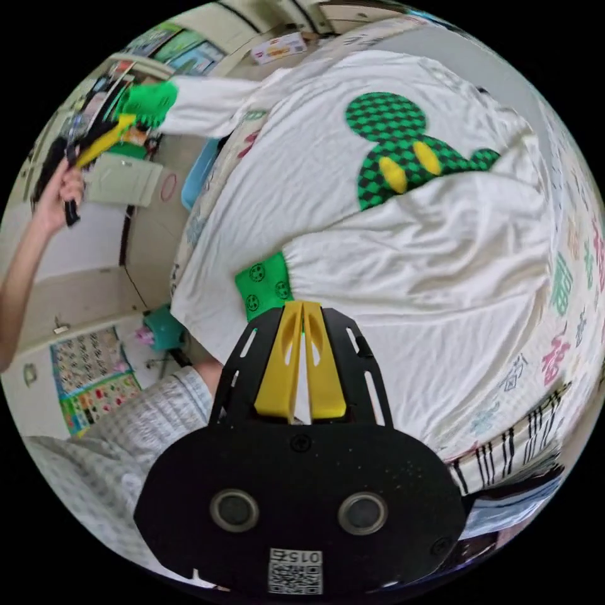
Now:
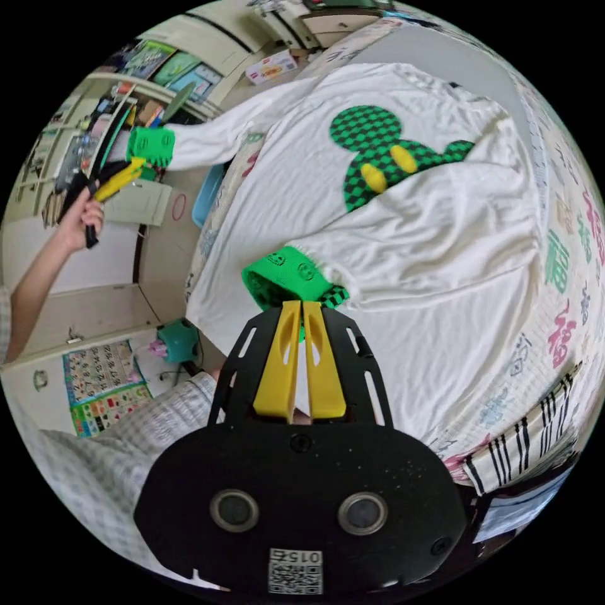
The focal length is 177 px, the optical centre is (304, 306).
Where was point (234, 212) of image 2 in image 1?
[227, 198]
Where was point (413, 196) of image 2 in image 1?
[437, 203]
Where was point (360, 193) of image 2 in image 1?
[377, 189]
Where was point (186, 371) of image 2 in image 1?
[174, 359]
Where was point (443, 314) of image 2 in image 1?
[451, 332]
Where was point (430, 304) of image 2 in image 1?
[439, 321]
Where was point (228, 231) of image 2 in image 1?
[218, 220]
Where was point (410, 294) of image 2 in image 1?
[420, 310]
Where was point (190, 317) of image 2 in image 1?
[175, 313]
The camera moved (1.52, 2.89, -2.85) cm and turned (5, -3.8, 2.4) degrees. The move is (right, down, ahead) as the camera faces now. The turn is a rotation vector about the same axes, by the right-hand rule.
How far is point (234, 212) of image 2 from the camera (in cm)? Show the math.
Same point in image 1: (227, 198)
Lens distortion: too large to triangulate
Depth by eye ≈ 30.0 cm
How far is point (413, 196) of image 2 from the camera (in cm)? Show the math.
Same point in image 1: (437, 203)
Lens distortion: too large to triangulate
Depth by eye ≈ 17.6 cm
